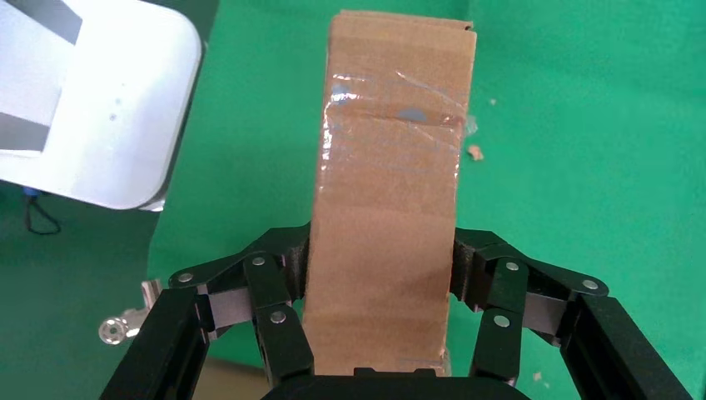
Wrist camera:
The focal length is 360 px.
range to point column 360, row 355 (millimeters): 129
